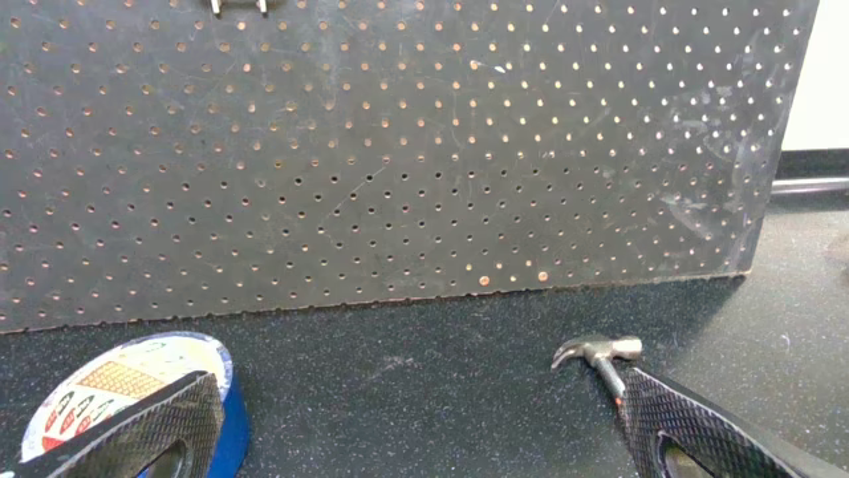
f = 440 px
Operator: Looking at this frame, how far are the fingertips from the blue tape roll at 126,391? Tell me briefly.
Robot: The gap is 21.5 cm.
Operator: Where along the depth axis is the small hammer at 600,357, counting from the camera? Tell me briefly.
Robot: The camera is 29.3 cm from the small hammer at 600,357.
Operator: Does the small hammer at 600,357 appear on the left or right relative to the tool tip? Tell me briefly.
Robot: Right, judging by the image.
